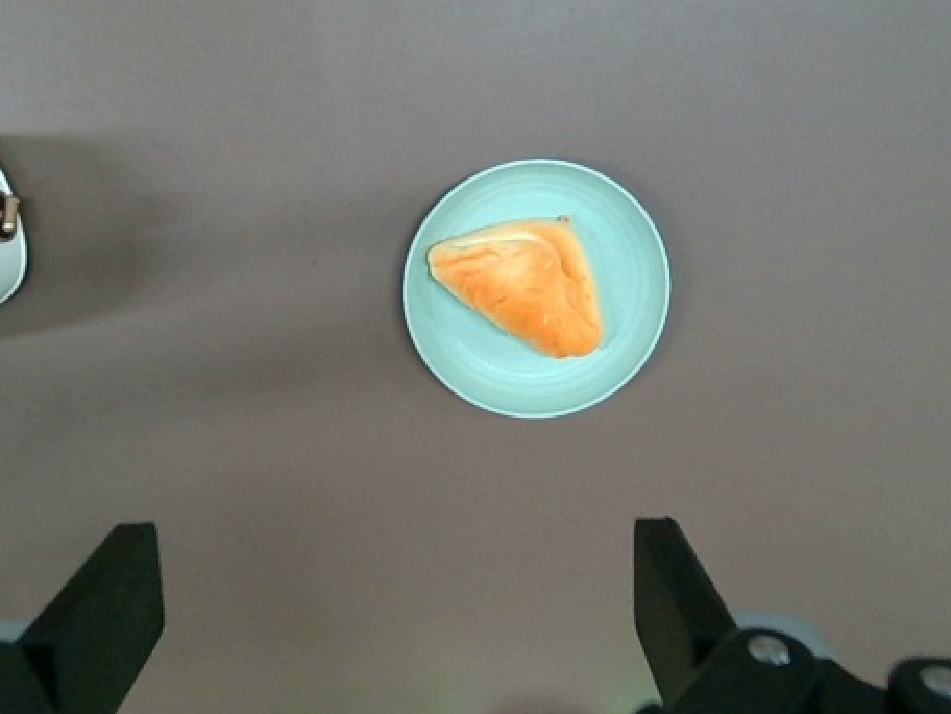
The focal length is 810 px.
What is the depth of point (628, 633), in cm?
67.5
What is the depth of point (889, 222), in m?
0.613
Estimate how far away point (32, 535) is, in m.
0.657
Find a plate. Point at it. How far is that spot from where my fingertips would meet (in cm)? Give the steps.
Where the fingertips would meet: pixel (405, 514), depth ≈ 15.5 cm
Plate: pixel (480, 362), depth ≈ 62.0 cm
Forward = object depth - fingertip depth = 62.0 - 15.5 = 46.5 cm
Right of the fingertips ≈ 2.9 cm
Down from the fingertips ≈ 4.2 cm
Total distance = √(forward² + right² + down²) = √(46.5² + 2.9² + 4.2²) = 46.8 cm
